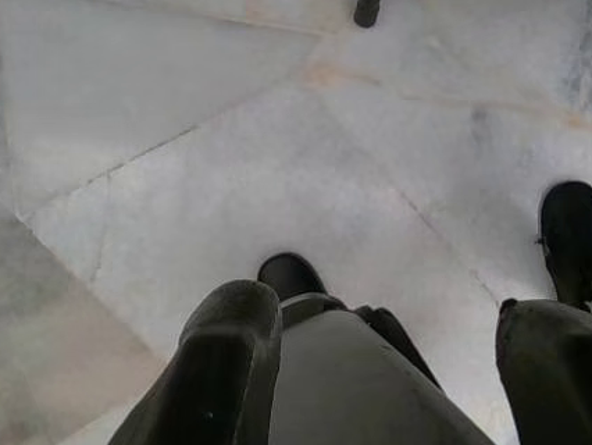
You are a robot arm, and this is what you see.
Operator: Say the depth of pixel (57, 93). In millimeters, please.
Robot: Approx. 620 mm.
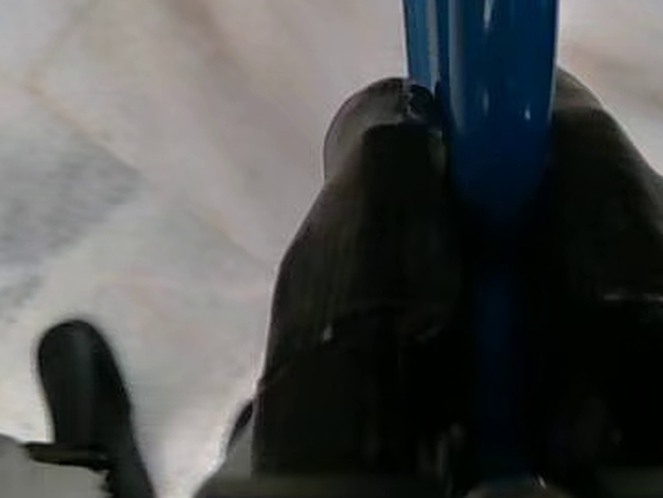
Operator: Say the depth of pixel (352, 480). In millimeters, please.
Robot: Approx. 66 mm.
